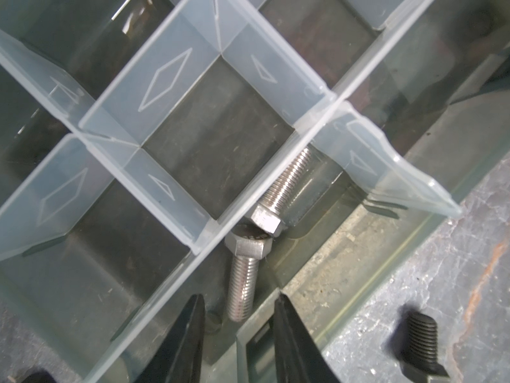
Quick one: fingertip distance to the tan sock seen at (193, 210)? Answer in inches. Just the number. Tan sock not visible
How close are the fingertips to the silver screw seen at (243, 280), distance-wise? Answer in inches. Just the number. 1.0
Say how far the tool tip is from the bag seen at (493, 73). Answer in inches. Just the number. No bag in view
